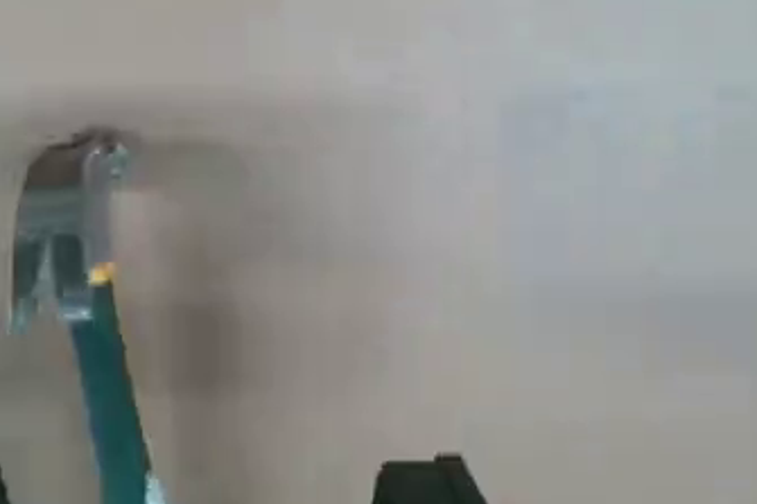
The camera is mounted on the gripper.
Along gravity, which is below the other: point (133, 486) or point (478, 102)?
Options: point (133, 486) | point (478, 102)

point (478, 102)

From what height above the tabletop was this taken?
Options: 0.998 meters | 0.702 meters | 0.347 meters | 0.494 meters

0.347 meters

